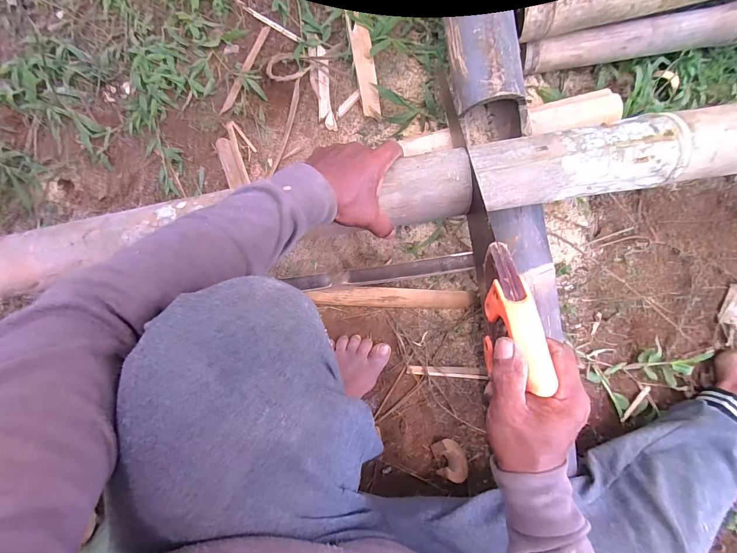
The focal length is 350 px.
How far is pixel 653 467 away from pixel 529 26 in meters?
0.671

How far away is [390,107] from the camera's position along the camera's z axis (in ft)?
2.091

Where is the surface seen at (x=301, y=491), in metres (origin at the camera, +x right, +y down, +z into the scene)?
(-0.042, 0.134, 0.219)

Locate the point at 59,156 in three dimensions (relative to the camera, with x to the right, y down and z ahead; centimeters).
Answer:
(-53.2, -20.6, 60.7)

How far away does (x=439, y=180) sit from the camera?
1.302ft

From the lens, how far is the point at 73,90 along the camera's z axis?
24.14 inches

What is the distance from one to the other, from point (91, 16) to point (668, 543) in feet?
3.844

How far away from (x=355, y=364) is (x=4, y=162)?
675mm

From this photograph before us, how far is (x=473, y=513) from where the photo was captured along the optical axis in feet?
1.382

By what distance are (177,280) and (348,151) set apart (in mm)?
224

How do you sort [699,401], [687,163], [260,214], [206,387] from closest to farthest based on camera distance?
[206,387], [260,214], [687,163], [699,401]

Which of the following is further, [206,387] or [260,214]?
[260,214]

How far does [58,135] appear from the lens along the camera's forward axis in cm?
60.9

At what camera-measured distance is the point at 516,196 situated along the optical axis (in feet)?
1.352

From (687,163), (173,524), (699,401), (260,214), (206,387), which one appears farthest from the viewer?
(699,401)

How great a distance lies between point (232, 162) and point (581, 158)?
1.753 ft

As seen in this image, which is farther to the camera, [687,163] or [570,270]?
[570,270]

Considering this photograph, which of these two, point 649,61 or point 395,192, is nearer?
point 395,192

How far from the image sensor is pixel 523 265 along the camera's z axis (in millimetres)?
474

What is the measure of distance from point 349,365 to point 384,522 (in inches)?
9.42

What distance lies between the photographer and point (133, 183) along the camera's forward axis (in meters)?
0.616

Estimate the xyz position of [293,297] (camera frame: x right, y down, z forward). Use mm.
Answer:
(-49, 14, 231)

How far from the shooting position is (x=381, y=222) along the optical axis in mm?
403
